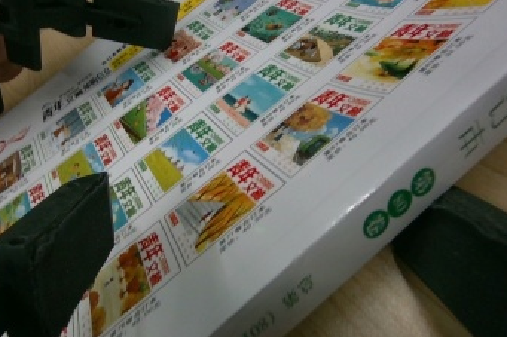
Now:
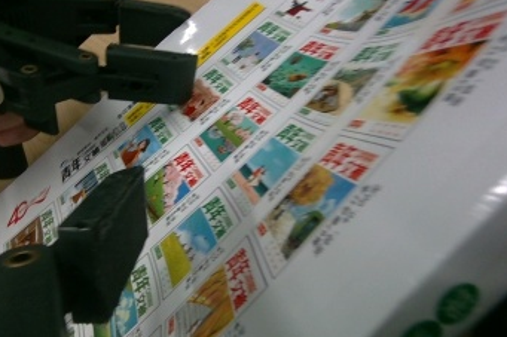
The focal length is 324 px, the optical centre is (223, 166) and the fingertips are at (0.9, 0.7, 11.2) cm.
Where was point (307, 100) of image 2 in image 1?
[285, 46]
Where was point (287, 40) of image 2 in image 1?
out of view
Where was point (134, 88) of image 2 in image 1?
[118, 26]
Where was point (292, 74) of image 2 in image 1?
[269, 24]
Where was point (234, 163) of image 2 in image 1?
[217, 93]
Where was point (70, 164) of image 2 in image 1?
[52, 105]
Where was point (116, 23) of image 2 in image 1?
out of view
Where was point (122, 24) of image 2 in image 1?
out of view
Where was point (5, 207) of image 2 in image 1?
out of view
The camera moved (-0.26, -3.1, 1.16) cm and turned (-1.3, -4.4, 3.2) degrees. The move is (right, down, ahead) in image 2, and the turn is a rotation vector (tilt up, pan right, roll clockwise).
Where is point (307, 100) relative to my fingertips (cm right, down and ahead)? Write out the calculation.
Match in image 1: (285, 46)
Lens distortion: small
Without the rotation = (285, 46) rotated by (1.3, 4.4, -3.2) degrees = (305, 31)
Disparity in y = 31 − 100 = -69 px
Pixels from centre = 31 − 166 = -135 px
Depth = (focal length × move down − pixels from centre × move ahead) / disparity = (324 × (-3.1) − (-135) × 1.16) / (-69) = (-1004.4 − (-156.6)) / (-69) = -847.8 / (-69) = 12.3 cm
Right of the camera = (x − centre x) × depth / focal length = (307 − 223) × 12.3 / 324 = 3.2 cm
Down from the camera = (y − centre y) × depth / focal length = (100 − 166) × 12.3 / 324 = -2.5 cm
From the fingertips = (right, down, depth) − fingertips = (3.2, -2.5, 12.3) − (0.9, 0.7, 11.2) = (2.3, -3.2, 1.1) cm
Would closing now pinch that exact spot? no
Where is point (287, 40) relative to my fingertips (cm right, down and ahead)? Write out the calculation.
Match in image 1: out of view, so can't triangulate
Estimated depth ≈ 14.3 cm
Right of the camera = (x − centre x) × depth / focal length = (287 − 223) × 14.3 / 324 = 2.8 cm
Down from the camera = (y − centre y) × depth / focal length = (40 − 166) × 14.3 / 324 = -5.6 cm
From the fingertips = (right, down, depth) − fingertips = (2.8, -5.6, 14.3) − (0.9, 0.7, 11.2) = (1.9, -6.3, 3.1) cm
Would closing now pinch that exact spot? no
